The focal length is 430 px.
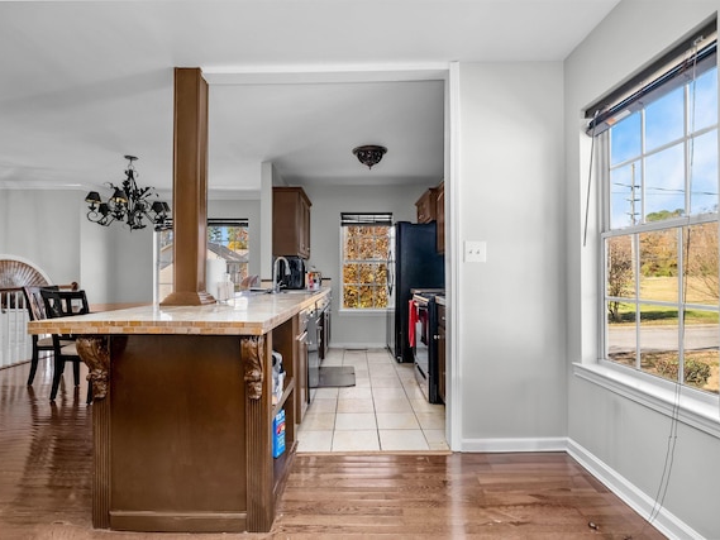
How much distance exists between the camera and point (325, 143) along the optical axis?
4522 millimetres

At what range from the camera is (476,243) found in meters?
2.62

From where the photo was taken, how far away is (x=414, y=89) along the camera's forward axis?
322 centimetres

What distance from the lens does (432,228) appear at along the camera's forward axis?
17.3ft

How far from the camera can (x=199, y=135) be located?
8.85 feet

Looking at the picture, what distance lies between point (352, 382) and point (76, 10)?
357 centimetres

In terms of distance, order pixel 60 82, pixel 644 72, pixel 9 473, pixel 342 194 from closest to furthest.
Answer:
pixel 644 72 → pixel 9 473 → pixel 60 82 → pixel 342 194

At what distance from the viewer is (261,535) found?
177 centimetres

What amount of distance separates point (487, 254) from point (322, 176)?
3.78 metres

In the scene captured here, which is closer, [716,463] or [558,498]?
[716,463]

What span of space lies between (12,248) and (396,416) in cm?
656

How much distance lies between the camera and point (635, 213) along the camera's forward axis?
7.09 feet

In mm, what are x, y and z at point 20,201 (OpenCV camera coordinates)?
(-5110, -1031, 6457)

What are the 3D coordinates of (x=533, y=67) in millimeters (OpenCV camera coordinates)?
(1065, -1245, 2649)

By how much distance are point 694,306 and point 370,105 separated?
104 inches

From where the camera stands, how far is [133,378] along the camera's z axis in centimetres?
179

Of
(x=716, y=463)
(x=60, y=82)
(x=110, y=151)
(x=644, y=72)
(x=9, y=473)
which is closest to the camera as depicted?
(x=716, y=463)

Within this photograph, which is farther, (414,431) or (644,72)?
(414,431)

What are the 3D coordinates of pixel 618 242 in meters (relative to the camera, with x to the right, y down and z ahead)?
(1.38, -0.15, 2.31)

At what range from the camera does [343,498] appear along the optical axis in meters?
2.09

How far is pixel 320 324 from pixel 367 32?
311 cm

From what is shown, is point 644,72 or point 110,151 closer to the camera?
point 644,72

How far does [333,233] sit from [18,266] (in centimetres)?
482
